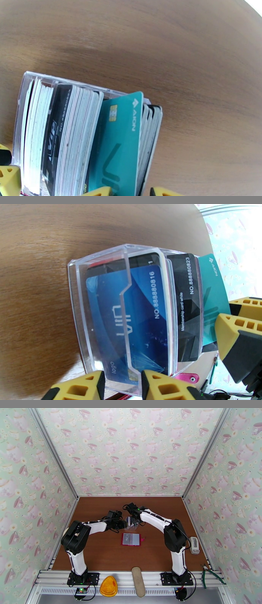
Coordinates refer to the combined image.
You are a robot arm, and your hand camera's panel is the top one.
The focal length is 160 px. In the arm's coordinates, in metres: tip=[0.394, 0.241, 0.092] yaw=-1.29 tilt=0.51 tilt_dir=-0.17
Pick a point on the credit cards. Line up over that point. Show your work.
Credit cards: pixel (75, 135)
Spot straight below the gripper: (141, 187)
Error right in the picture ~ -0.038 m
Error up in the picture ~ 0.034 m
Picture right, in the arm's axes = (cos(yaw), sin(yaw)) = (cos(-1.29), sin(-1.29)) = (0.277, -0.961)
Picture up, in the arm's axes = (-sin(yaw), cos(yaw)) = (0.961, 0.277)
Move = error right * picture right + error up * picture up = -0.038 * (0.277, -0.961) + 0.034 * (0.961, 0.277) = (0.022, 0.046) m
Goal = tip + move = (0.394, 0.241) + (0.022, 0.046) = (0.416, 0.287) m
Distance to move = sqrt(0.022**2 + 0.046**2) = 0.051 m
Lined up already (within 0.02 m)? 0.051 >= 0.02, so no
